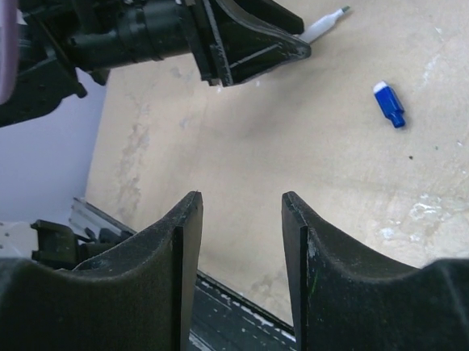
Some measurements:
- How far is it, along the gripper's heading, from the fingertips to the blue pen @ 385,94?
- 12.9 cm.
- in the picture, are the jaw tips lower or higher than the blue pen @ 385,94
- In the picture, the jaw tips appear lower than the blue pen @ 385,94.
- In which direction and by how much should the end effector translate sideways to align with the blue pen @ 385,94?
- It comes to 11.1 cm right.
